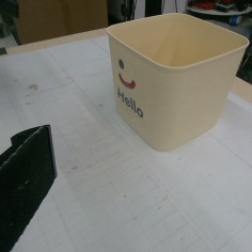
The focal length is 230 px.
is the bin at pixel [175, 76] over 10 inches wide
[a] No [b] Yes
[a] No
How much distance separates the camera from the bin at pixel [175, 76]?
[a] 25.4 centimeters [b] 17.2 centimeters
[a] 25.4 centimeters
